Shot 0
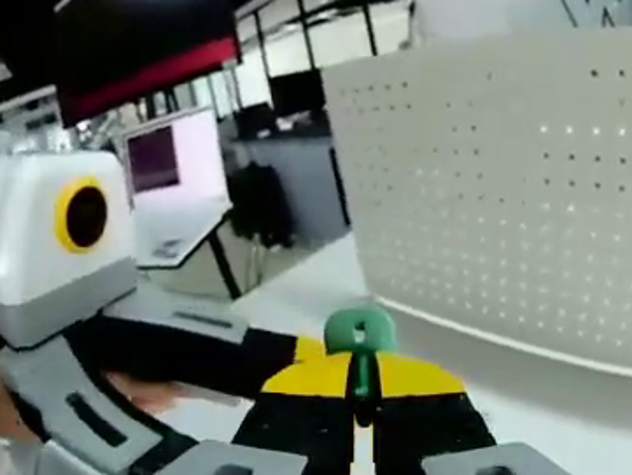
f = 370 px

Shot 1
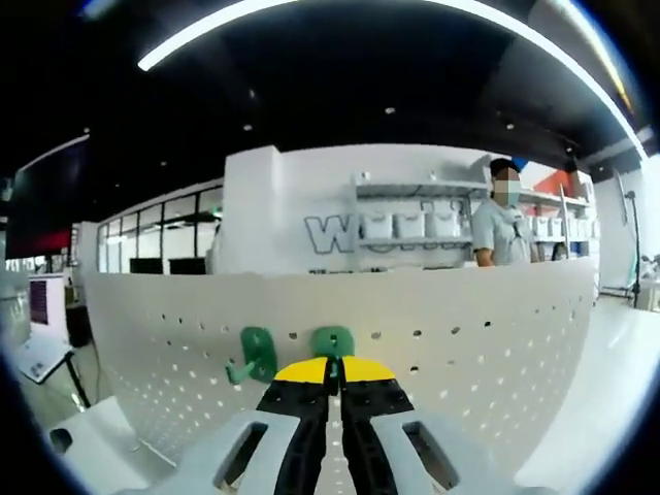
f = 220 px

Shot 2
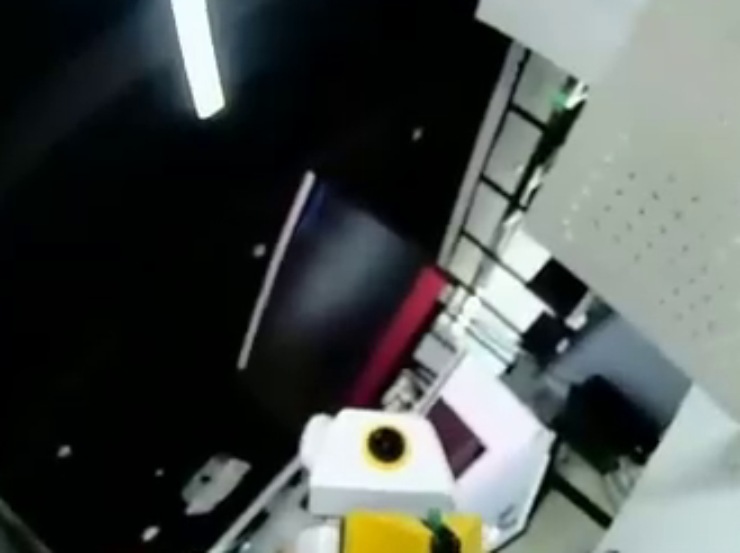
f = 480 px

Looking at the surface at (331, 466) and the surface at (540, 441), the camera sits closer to the surface at (331, 466).
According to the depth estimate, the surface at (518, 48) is 347.4 cm from the camera.
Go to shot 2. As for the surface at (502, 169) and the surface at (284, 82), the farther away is the surface at (502, 169).
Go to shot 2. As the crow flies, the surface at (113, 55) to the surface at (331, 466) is 195.8 cm.
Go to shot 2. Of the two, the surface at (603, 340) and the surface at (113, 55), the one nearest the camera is the surface at (113, 55).
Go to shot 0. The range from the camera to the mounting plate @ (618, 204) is 25.1 cm.
